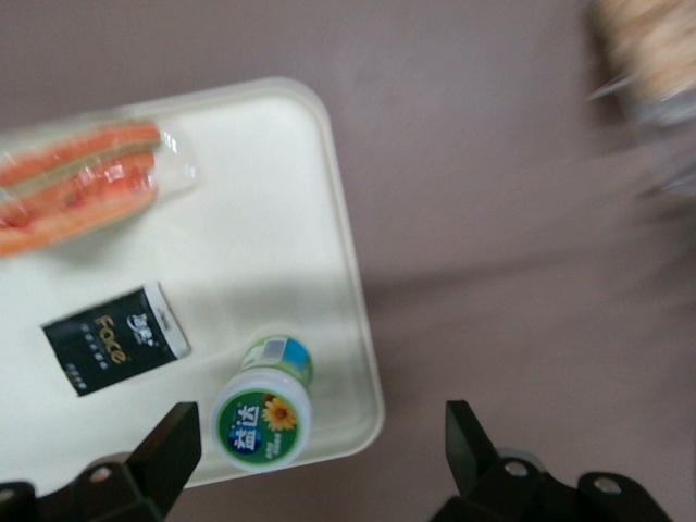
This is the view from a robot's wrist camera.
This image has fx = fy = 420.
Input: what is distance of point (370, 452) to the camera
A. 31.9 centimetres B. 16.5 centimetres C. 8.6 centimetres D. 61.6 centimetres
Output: A. 31.9 centimetres
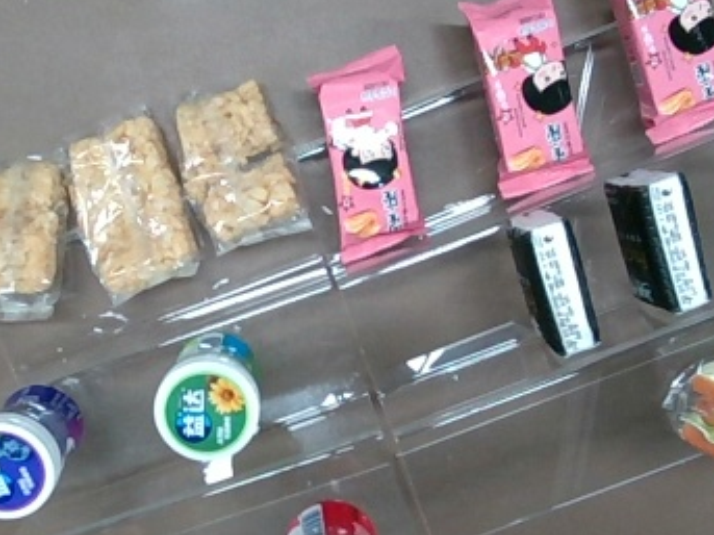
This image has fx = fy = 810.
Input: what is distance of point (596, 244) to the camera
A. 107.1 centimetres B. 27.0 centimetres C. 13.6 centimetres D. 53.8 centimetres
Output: D. 53.8 centimetres
